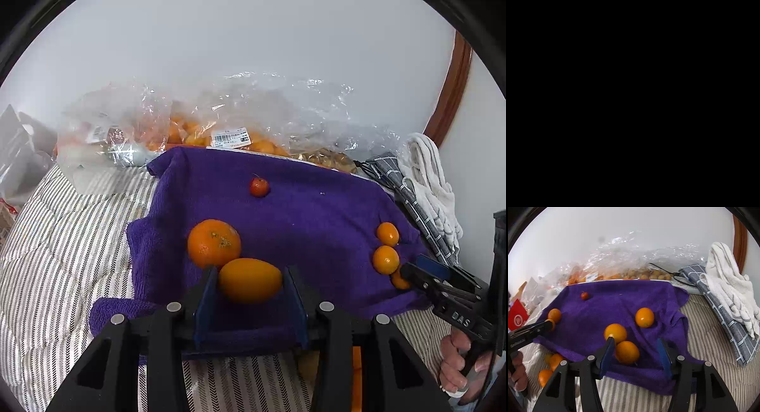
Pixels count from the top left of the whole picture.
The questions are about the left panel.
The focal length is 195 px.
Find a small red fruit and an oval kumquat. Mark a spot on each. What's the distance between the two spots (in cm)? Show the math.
Small red fruit: pixel (260, 187), depth ≈ 22.0 cm
Oval kumquat: pixel (250, 282), depth ≈ 10.4 cm
Offset in the image plane ≈ 7.2 cm
Depth offset = 22.0 - 10.4 = 11.6 cm
Total distance = √(offset in the image plane² + depth offset²) = √(7.2² + 11.6²) = 13.7 cm
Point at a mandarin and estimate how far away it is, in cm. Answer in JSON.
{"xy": [214, 243], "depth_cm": 13.3}
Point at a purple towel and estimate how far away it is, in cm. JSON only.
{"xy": [316, 222], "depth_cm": 22.3}
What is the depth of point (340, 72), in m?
0.29
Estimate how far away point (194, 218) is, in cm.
18.1
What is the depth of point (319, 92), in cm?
27.5
